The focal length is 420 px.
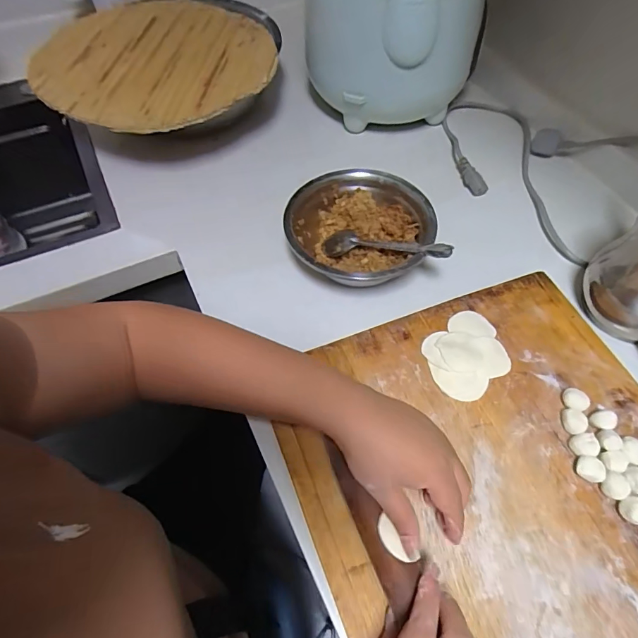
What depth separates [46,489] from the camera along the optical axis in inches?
9.65

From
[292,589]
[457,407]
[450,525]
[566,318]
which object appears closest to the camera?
[450,525]

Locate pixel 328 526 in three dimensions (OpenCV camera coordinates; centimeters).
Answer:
(0.9, 17.6, 35.1)

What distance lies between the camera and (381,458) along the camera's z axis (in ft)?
0.96

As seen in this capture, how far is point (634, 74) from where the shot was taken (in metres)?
1.09

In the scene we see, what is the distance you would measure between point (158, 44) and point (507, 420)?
0.70m

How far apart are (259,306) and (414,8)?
424 mm

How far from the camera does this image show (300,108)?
2.373 ft

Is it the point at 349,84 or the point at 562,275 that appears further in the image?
the point at 349,84

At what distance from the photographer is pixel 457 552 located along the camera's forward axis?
1.103 ft

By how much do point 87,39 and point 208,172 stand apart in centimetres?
26.9

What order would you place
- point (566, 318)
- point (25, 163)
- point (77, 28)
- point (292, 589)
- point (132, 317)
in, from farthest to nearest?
1. point (25, 163)
2. point (77, 28)
3. point (292, 589)
4. point (566, 318)
5. point (132, 317)

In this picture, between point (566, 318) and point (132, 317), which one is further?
point (566, 318)

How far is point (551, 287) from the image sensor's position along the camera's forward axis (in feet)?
1.58

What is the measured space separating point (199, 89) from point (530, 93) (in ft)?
1.74

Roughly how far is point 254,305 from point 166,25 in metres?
0.48

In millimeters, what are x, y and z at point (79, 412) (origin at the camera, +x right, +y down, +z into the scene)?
(-168, 66, 304)

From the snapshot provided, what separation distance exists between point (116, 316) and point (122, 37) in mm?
532

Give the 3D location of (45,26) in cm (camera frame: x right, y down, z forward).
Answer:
(-47.8, -51.3, 78.5)

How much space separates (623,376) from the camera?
1.358 ft

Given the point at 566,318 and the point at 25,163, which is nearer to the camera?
the point at 566,318

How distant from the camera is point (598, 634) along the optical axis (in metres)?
0.30

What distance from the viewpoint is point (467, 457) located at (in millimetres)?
376
